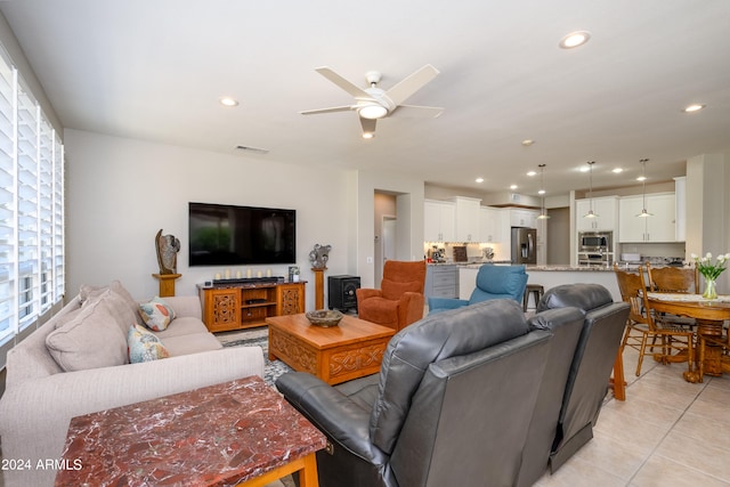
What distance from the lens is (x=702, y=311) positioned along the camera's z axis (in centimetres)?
290

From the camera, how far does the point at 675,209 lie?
6.31 meters

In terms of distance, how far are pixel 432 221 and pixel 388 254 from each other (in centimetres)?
125

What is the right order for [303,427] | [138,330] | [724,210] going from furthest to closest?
1. [724,210]
2. [138,330]
3. [303,427]

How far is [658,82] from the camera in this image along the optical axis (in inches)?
113

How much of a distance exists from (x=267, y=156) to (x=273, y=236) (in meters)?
1.25

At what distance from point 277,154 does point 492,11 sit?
12.3ft

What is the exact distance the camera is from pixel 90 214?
4234 mm

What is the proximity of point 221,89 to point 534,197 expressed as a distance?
8719 mm

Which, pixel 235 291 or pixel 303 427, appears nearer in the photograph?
pixel 303 427

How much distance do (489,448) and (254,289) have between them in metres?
4.40

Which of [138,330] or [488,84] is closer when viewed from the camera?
[138,330]

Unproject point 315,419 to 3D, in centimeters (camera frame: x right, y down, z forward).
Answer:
(-20, 70, 136)

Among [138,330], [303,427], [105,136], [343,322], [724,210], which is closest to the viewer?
[303,427]

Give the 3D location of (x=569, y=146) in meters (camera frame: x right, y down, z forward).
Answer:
(2.84, -1.34, 4.71)

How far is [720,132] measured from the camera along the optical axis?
415 centimetres

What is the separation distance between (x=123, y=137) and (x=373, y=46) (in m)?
3.78

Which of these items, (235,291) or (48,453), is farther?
(235,291)

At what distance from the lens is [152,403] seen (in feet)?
4.18

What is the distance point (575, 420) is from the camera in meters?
1.84

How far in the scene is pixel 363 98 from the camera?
2486 mm

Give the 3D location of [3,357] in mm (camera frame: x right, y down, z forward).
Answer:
(-2086, 659, 1965)

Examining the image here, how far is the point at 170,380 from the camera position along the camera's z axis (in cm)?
150
